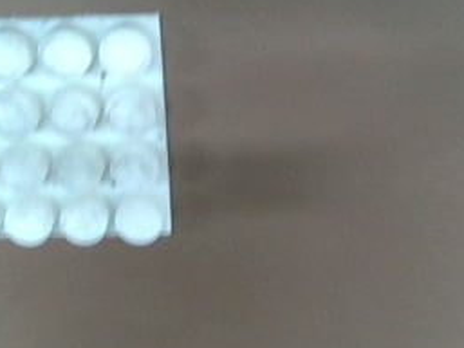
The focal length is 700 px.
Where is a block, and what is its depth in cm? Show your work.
Pixel: (49, 105)
Edges: (39, 18), (47, 238)
Apparent size = sqrt((47 - 39)^2 + (238 - 18)^2) = 220 px
Physical size: about 12.3 cm
Depth = focal length * physical size / apparent size = 700 * 12.3 / 220 = 39.1 cm
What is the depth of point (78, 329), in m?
0.45
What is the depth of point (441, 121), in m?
0.39
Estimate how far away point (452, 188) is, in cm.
40.1
